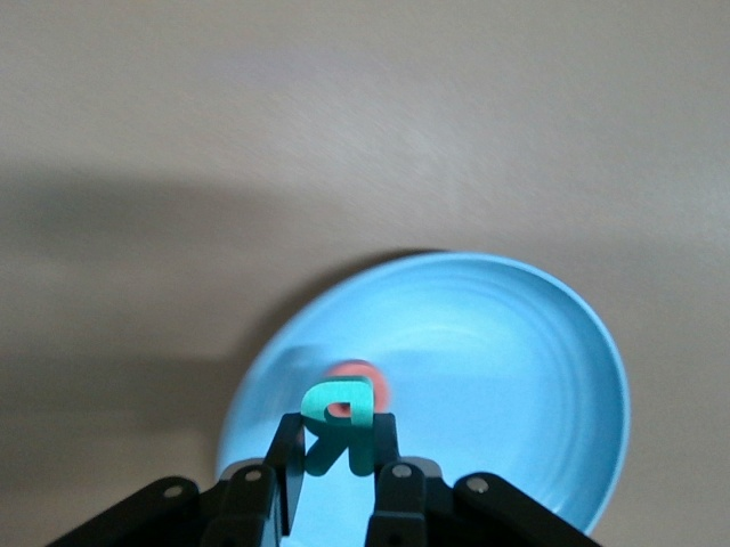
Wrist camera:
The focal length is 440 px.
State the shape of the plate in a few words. Round, like a circle
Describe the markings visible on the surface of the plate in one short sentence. It has faint, curved rings that follow its rim.
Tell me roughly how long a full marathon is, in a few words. About 42.2 kilometres
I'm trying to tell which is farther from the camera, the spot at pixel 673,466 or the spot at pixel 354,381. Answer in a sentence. Of the spot at pixel 673,466 and the spot at pixel 354,381, the one with the larger depth is the spot at pixel 673,466.
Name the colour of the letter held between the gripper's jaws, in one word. Green
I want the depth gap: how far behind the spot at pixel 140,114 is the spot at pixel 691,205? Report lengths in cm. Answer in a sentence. The distance from the camera to the spot at pixel 691,205 exceeds that to the spot at pixel 140,114 by 6.1 cm.
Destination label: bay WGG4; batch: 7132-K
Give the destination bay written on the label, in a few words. Bay WGG4
